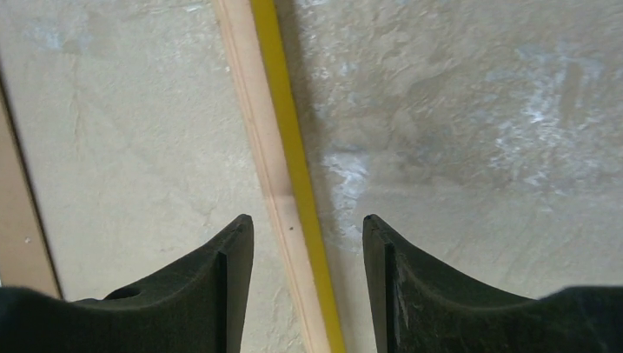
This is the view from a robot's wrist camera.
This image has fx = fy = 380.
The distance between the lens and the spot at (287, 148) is 165 millimetres.
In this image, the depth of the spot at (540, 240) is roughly 155 millimetres.
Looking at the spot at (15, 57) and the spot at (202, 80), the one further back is the spot at (15, 57).
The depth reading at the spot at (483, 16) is 126 millimetres.
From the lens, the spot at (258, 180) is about 187 millimetres away.
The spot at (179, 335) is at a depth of 64 millimetres.
